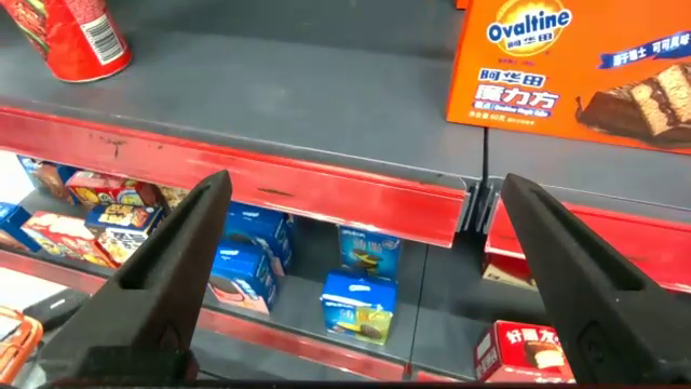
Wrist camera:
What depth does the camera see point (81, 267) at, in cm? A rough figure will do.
66 centimeters
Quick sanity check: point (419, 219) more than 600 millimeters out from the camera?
nope
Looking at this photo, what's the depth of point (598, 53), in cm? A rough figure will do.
20 centimeters
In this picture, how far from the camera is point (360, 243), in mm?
551 millimeters
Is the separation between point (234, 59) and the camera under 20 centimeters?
nope
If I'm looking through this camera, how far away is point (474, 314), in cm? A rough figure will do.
58 centimeters
